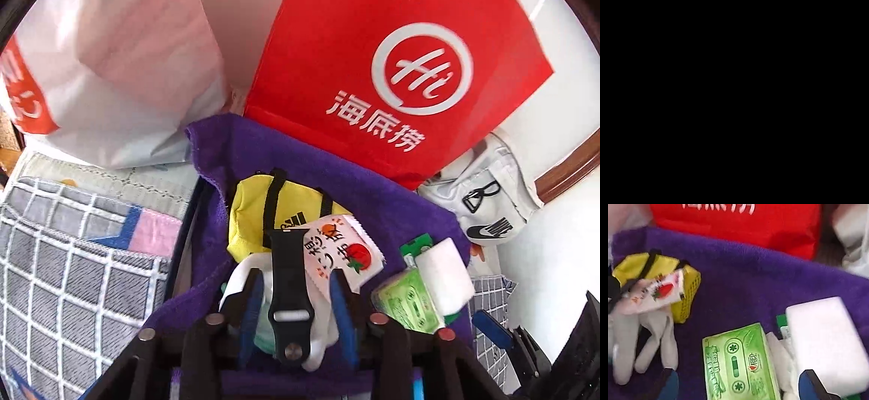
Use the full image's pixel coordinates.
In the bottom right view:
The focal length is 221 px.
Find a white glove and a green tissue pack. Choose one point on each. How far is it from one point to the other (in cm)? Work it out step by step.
White glove: pixel (623, 346), depth ~ 17.7 cm
Green tissue pack: pixel (741, 373), depth ~ 16.2 cm
Offset across the image ~ 10.6 cm
Depth offset = 17.7 - 16.2 = 1.5 cm
Total distance = sqrt(offset across the image**2 + depth offset**2) = sqrt(10.6**2 + 1.5**2) = 10.7 cm
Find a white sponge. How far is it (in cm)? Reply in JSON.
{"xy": [827, 340], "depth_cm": 15.4}
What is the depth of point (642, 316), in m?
0.190
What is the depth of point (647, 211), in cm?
29.6
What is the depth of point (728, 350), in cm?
17.6
